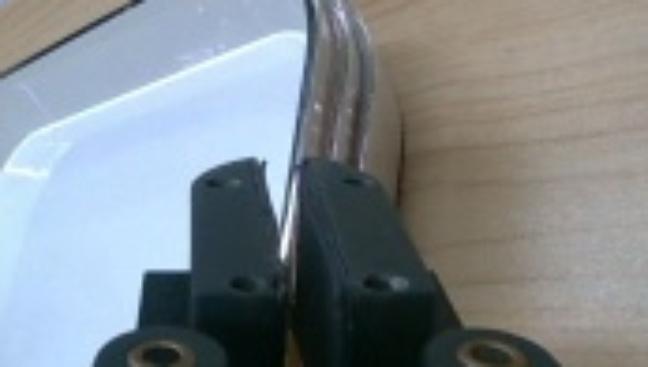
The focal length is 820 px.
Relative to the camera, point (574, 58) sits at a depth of 13 cm.
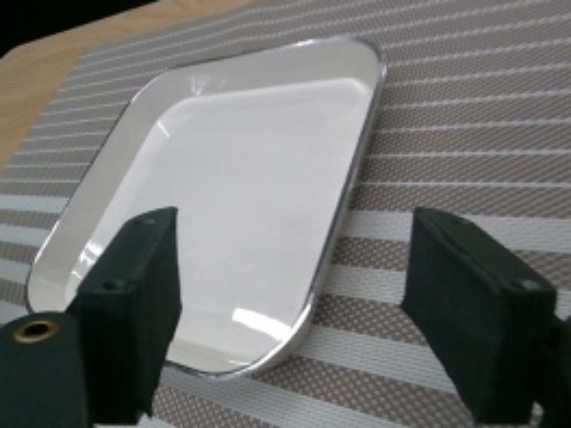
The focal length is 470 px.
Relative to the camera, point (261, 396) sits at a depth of 15 cm.
